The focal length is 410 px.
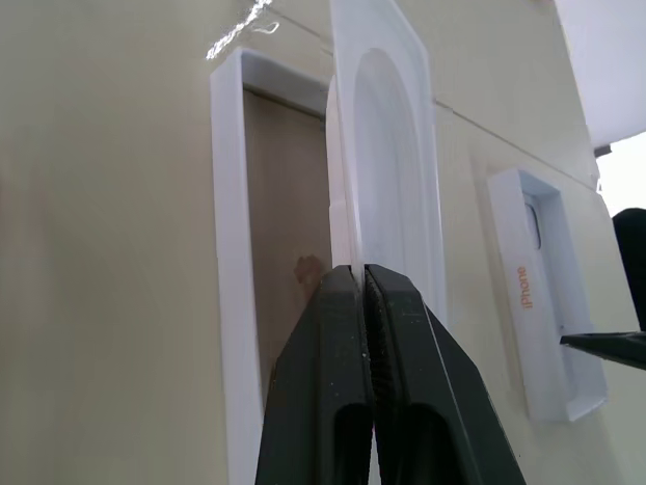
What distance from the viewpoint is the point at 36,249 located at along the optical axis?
10.9 centimetres

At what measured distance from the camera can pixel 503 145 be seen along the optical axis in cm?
36.2

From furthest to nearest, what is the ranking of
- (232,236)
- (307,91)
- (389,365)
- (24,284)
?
(307,91) > (232,236) > (24,284) > (389,365)

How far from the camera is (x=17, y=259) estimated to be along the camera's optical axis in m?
0.106

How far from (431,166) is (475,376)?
14.8 cm

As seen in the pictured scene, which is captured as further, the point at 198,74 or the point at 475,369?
the point at 198,74

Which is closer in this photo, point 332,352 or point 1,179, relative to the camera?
point 332,352

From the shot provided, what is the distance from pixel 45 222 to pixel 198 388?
67 mm

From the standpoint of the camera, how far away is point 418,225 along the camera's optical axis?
17.5 cm

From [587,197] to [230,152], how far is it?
53.7cm

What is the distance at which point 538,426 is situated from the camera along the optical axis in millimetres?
287

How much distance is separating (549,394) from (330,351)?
0.906 feet

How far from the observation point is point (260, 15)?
19.0 cm

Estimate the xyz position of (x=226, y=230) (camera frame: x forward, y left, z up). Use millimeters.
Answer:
(145, 34, 4)

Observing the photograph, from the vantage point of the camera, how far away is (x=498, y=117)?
369mm

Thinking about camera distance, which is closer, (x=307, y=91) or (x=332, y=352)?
(x=332, y=352)

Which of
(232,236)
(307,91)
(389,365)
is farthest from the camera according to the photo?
(307,91)

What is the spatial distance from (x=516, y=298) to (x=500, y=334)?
0.113 feet

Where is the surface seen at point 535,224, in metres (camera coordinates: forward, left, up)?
(0.363, -0.188, 0.016)

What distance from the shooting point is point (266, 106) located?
0.175 metres

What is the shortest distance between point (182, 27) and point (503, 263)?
10.24 inches

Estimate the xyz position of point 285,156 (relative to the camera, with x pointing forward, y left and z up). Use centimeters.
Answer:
(17.5, 1.6, 3.7)

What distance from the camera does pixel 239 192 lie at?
144 millimetres
